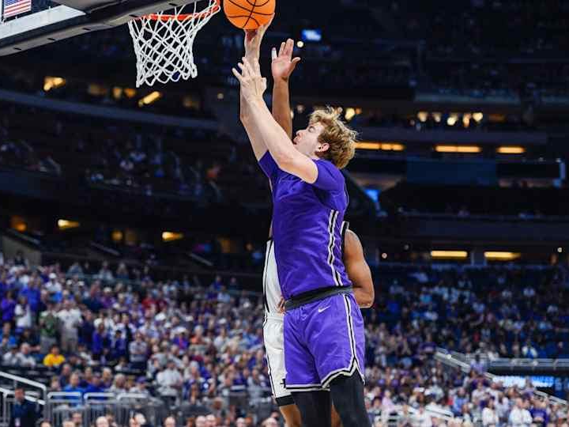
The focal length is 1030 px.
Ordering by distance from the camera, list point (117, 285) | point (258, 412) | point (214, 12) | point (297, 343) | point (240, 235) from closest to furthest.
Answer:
point (297, 343)
point (214, 12)
point (258, 412)
point (117, 285)
point (240, 235)

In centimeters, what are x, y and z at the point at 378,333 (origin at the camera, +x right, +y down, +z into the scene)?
(247, 315, 2710)

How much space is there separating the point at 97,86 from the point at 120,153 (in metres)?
5.93

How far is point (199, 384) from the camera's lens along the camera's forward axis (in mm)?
17389

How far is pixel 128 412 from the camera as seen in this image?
15494mm

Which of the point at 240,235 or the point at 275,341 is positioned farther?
the point at 240,235

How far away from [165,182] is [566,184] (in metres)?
18.2

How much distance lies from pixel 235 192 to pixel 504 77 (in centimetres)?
1660

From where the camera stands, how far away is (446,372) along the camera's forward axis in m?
25.0

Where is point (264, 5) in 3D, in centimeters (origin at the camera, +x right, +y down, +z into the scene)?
(-10, -102, 505)

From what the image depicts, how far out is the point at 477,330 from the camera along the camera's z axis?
31721mm

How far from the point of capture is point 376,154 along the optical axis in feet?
147

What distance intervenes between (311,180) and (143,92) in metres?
38.5

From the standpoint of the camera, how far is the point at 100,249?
34142 millimetres

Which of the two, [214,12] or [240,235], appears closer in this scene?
[214,12]

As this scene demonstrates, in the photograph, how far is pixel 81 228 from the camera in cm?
3731

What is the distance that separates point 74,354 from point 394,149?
30.0 metres

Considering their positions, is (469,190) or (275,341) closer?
(275,341)

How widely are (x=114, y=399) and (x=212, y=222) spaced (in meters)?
22.6

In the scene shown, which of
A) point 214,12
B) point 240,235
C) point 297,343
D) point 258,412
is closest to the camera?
point 297,343

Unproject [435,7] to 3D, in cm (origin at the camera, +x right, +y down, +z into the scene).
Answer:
(747, -1017, 5085)

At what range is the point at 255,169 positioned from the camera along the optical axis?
39395 mm

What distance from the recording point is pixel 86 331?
1920 cm
